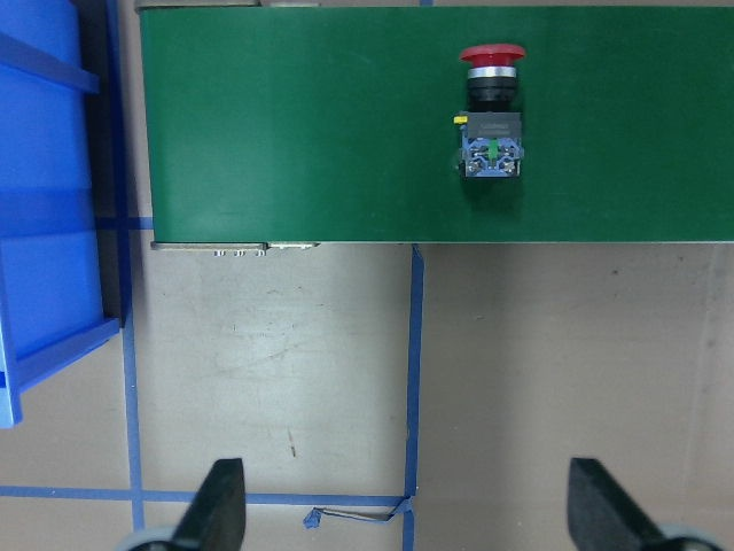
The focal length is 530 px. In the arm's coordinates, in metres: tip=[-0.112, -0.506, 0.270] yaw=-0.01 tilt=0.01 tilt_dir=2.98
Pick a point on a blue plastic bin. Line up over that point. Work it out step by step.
Blue plastic bin: at (52, 318)
Going straight down, the gripper lands at: (389, 309)
Offset right in the image ≈ -0.233 m
Offset up in the image ≈ 0.013 m
Image right, in the arm's axes = (cos(yaw), sin(yaw)) = (cos(-0.01), sin(-0.01)) = (1.000, -0.010)
Image up, in the arm's axes = (-sin(yaw), cos(yaw)) = (0.010, 1.000)
Move = offset right · image right + offset up · image up = -0.233 · (1.000, -0.010) + 0.013 · (0.010, 1.000) = (-0.233, 0.015) m
Goal = tip + move = (-0.112, -0.506) + (-0.233, 0.015) = (-0.345, -0.491) m
Length of the move = √((-0.233)² + 0.015²) = 0.233 m
Lined up before moving (within 0.02 m)? 0.233 ≥ 0.02, so no
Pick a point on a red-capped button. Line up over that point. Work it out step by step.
Red-capped button: at (487, 54)
Going straight down, the gripper lands at: (389, 309)
Offset right in the image ≈ 0.062 m
Offset up in the image ≈ 0.174 m
Image right, in the arm's axes = (cos(yaw), sin(yaw)) = (cos(-0.01), sin(-0.01)) = (1.000, -0.010)
Image up, in the arm's axes = (-sin(yaw), cos(yaw)) = (0.010, 1.000)
Move = offset right · image right + offset up · image up = 0.062 · (1.000, -0.010) + 0.174 · (0.010, 1.000) = (0.064, 0.173) m
Goal = tip + move = (-0.112, -0.506) + (0.064, 0.173) = (-0.048, -0.333) m
Length of the move = √(0.064² + 0.173²) = 0.184 m
Lined up before moving (within 0.02 m)? 0.184 ≥ 0.02, so no
